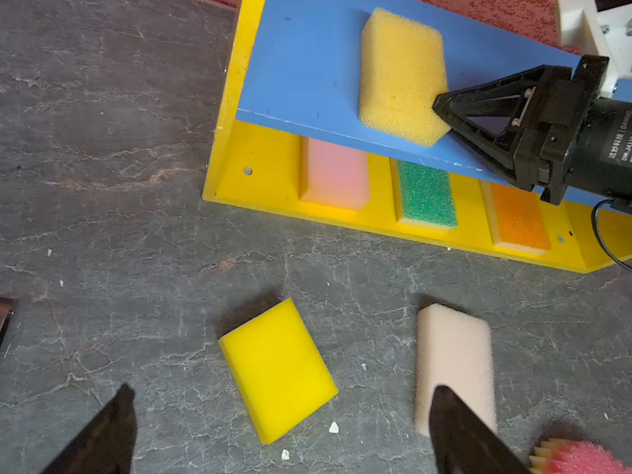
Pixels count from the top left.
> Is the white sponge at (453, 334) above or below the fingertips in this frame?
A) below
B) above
B
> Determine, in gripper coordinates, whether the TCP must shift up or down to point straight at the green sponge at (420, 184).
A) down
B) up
A
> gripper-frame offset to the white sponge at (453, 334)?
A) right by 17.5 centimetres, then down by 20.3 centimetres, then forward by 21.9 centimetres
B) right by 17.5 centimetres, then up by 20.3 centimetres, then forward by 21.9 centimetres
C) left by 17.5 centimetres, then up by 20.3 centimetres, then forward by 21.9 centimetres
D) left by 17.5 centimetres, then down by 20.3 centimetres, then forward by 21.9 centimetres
A
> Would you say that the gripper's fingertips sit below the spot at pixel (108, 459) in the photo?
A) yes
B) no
B
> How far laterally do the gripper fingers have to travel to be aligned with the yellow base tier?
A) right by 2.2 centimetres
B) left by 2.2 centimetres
B
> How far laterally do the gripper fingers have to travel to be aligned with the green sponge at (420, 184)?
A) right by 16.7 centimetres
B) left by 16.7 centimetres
A
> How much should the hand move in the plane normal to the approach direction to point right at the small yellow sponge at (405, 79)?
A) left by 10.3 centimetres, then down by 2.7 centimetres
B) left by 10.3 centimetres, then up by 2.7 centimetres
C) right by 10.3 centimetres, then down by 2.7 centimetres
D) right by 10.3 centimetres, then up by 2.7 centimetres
D
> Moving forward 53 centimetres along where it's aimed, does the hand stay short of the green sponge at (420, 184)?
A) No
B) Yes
A
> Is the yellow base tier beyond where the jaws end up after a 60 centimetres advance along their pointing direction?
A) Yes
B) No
B
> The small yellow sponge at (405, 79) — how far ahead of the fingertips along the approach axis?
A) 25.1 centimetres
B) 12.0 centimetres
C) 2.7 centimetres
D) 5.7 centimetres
A
